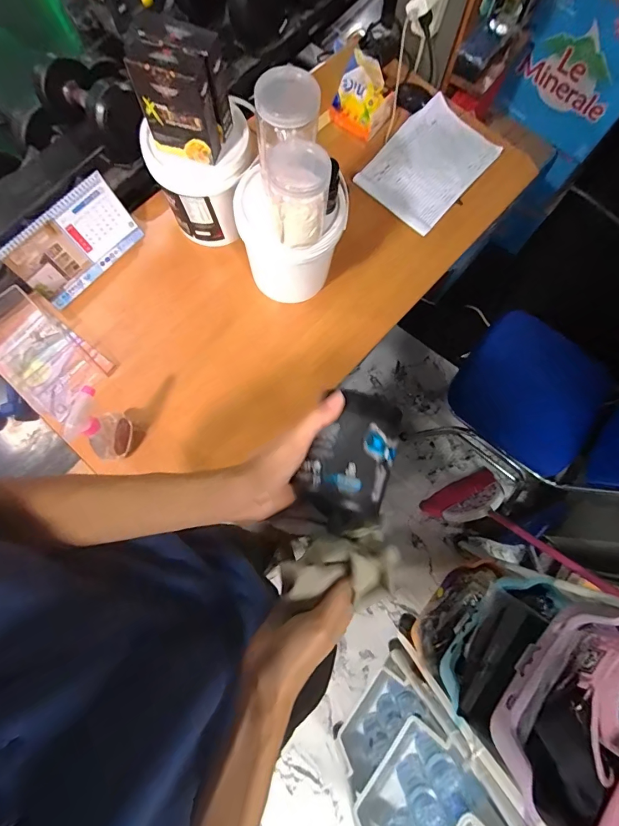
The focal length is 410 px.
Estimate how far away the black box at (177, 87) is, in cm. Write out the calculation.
Edges: (166, 13), (186, 153)
Real span ~ 23.5 cm
Span in the image = sqrt((186 - 166)**2 + (153 - 13)**2) = 141 px
Distance from the camera = focal length * real span / span in the image = 410 * 23.5 / 141 = 68.3 cm
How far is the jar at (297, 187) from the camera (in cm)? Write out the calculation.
Edges: (297, 138), (297, 247)
Real span ~ 17.3 cm
Span in the image = 247 - 138 = 109 px
Distance from the camera = focal length * real span / span in the image = 410 * 17.3 / 109 = 65.1 cm
